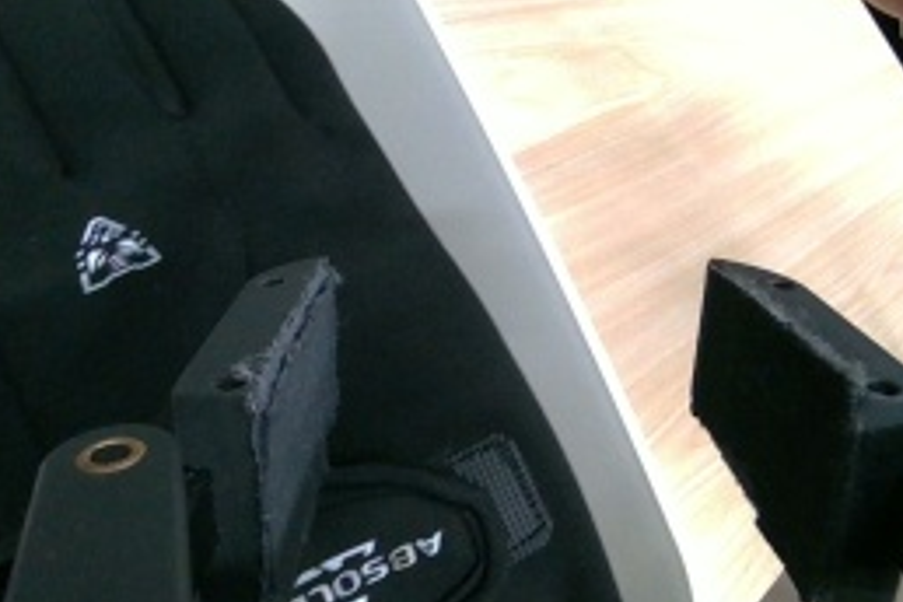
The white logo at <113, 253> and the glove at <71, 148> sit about 2.3 centimetres from each other.
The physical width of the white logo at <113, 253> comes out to 1.2 centimetres.
